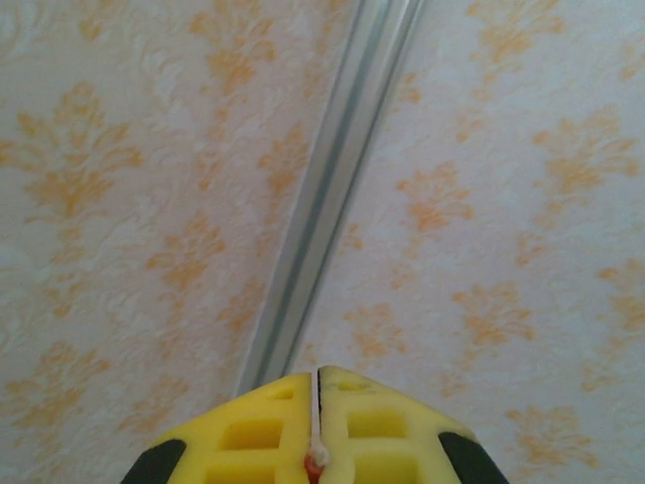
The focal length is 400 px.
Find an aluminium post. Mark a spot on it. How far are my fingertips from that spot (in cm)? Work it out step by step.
Where the fingertips would meet: at (322, 389), depth ≈ 9.4 cm
Aluminium post: at (333, 192), depth ≈ 30.1 cm
Ahead = object depth - fingertip depth = 30.1 - 9.4 = 20.7 cm
Right of the fingertips ≈ 1.0 cm
Down from the fingertips ≈ -7.3 cm
Distance = √(ahead² + right² + down²) = √(20.7² + 1.0² + (-7.3)²) = 22.0 cm
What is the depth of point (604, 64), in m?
0.229
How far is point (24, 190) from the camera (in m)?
0.144
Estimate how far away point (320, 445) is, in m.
0.060
